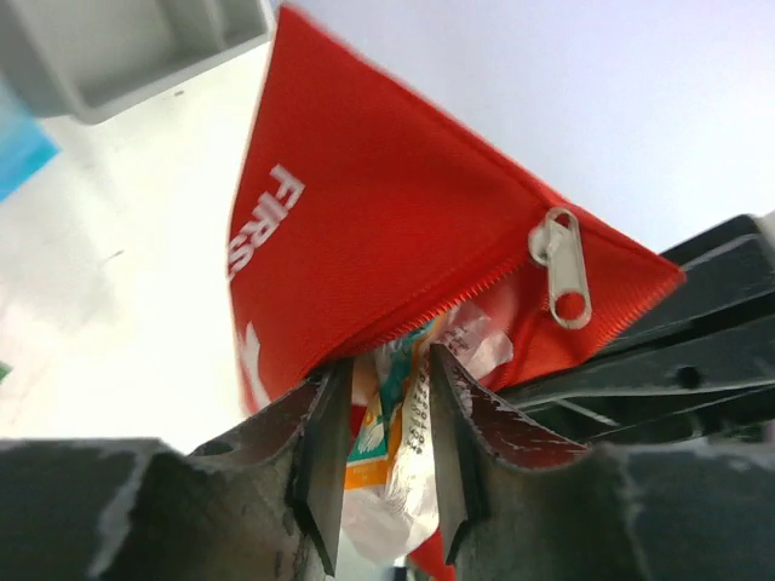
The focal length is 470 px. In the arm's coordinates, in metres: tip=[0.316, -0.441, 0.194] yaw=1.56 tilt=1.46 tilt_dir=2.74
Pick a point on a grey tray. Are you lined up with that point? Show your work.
Grey tray: at (135, 47)
Where the gripper would land if lowered vertically: (387, 350)
Gap right in the image: about 0.044 m, after correcting for the viewing angle (in raw pixels, the point is left of the landing spot)
Gap up in the image: about 0.206 m
Image right, in the arm's axes = (cos(yaw), sin(yaw)) = (cos(1.56), sin(1.56)) = (0.011, 1.000)
Image up, in the arm's axes = (-sin(yaw), cos(yaw)) = (-1.000, 0.011)
Move = gap right * image right + gap up * image up = 0.044 * (0.011, 1.000) + 0.206 * (-1.000, 0.011) = (-0.206, 0.046) m
New position = tip + move = (0.316, -0.441) + (-0.206, 0.046) = (0.110, -0.395) m
Length of the move = sqrt((-0.206)^2 + 0.046^2) = 0.211 m
Lined up (within 0.02 m)? 0.211 >= 0.02, so no
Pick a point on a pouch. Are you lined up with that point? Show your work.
Pouch: at (401, 231)
Where the gripper would land if lowered vertically: (387, 350)
Gap right in the image: about -0.022 m, after correcting for the viewing angle (in raw pixels, the point is right of the landing spot)
Gap up in the image: about 0.030 m
Image right, in the arm's axes = (cos(yaw), sin(yaw)) = (cos(1.56), sin(1.56)) = (0.011, 1.000)
Image up, in the arm's axes = (-sin(yaw), cos(yaw)) = (-1.000, 0.011)
Move = gap right * image right + gap up * image up = -0.022 * (0.011, 1.000) + 0.030 * (-1.000, 0.011) = (-0.030, -0.022) m
New position = tip + move = (0.316, -0.441) + (-0.030, -0.022) = (0.286, -0.463) m
Length of the move = sqrt((-0.030)^2 + (-0.022)^2) = 0.037 m
Lined up (within 0.02 m)? 0.037 >= 0.02, so no
